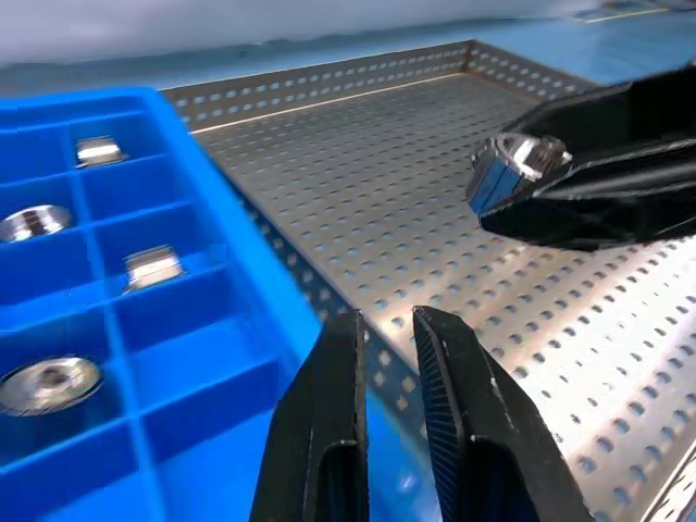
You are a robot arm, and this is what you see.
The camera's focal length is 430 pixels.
the spot at column 603, row 373 z-depth (m): 0.24
true distance the held roller at column 517, row 165 to the spot at column 603, row 373 (m): 0.18
the held roller at column 517, row 165 depth (m): 0.12
